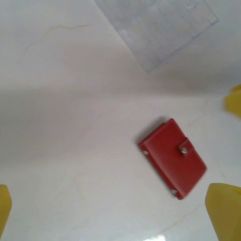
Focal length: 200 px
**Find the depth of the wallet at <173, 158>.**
30.5 centimeters

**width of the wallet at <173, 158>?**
10.6 centimeters

